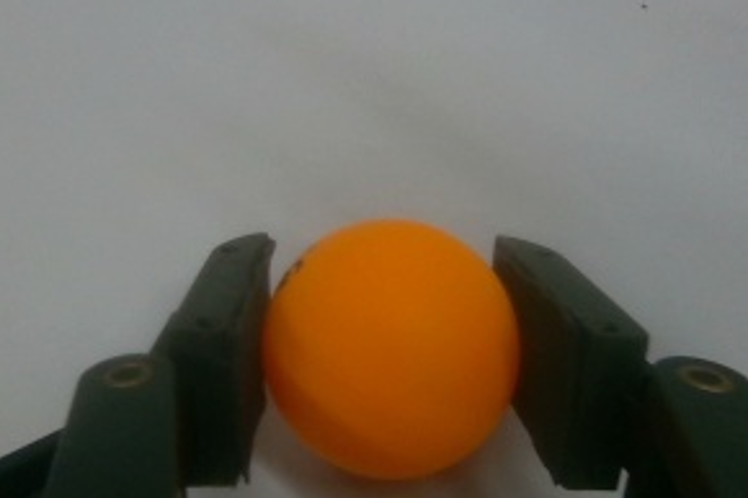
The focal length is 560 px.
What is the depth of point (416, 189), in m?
0.134
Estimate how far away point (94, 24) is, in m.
0.157
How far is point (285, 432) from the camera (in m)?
0.107
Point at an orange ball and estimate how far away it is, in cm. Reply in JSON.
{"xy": [393, 341], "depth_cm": 7.3}
